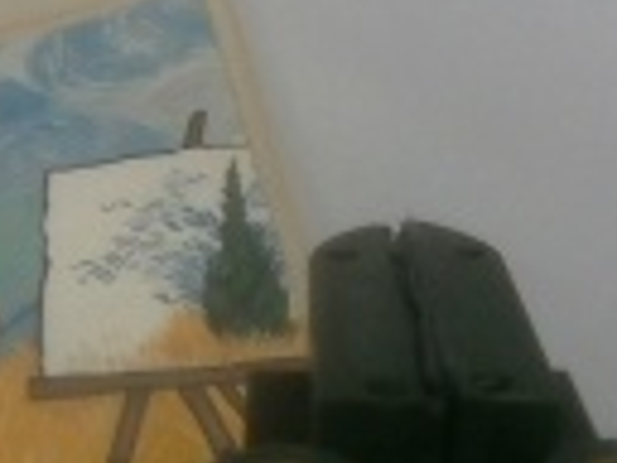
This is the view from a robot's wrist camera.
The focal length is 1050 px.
The actual distance between point [93, 224] and point [330, 368] is close to 9.4 cm.
Of the two, point [330, 368] and point [31, 388], the farther is point [31, 388].
The distance from the camera to point [479, 147] exceeds that to point [190, 455] by 4.4 cm.
Point [339, 79] has a depth from the camera of 19.6 cm.
From the lens, point [93, 224] is about 17.0 cm away.
Along the camera's viewing axis, point [142, 373] is 15.5 cm out.
